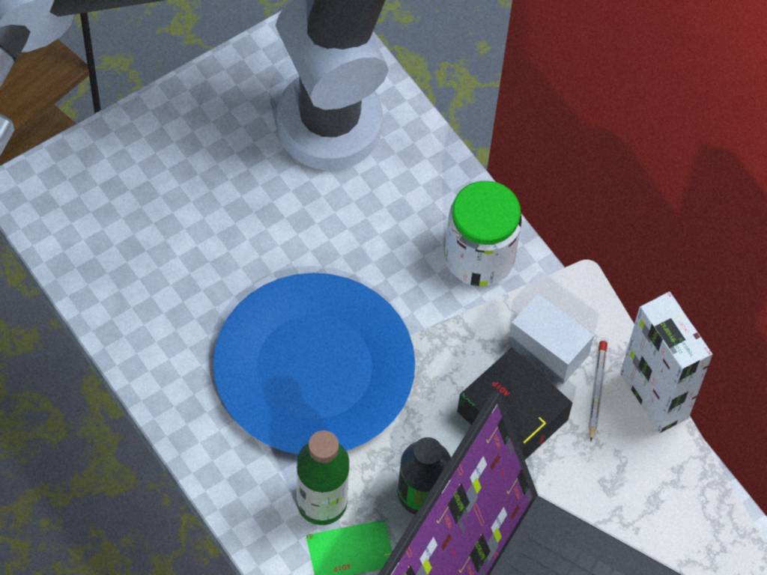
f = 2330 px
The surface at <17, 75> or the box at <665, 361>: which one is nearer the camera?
The box at <665, 361>.
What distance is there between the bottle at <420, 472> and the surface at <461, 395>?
About 13 centimetres.
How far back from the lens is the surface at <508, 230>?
About 252 centimetres.
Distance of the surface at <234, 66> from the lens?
About 273 centimetres.
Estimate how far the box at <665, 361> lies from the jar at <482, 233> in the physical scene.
About 25 centimetres.
